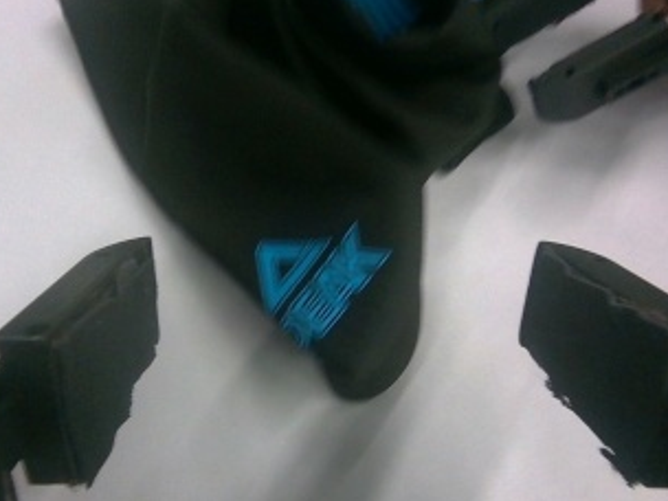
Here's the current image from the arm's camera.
the spot at pixel <185, 135> range from camera: 13.3 cm.
the spot at pixel <121, 245> distance to camera: 8.9 cm.
more distant: the spot at pixel <36, 475> or the spot at pixel <348, 398>: The spot at pixel <348, 398>.
camera-to-spot at pixel <269, 462> distance: 11.6 cm.
